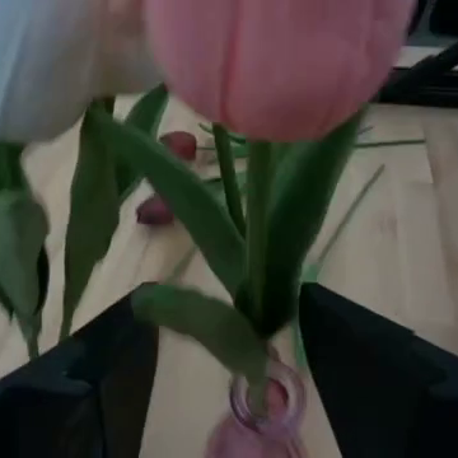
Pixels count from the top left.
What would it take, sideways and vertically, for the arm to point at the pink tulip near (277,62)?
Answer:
Right: 0.002 metres, up: 0.058 metres
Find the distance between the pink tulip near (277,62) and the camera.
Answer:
0.063 metres
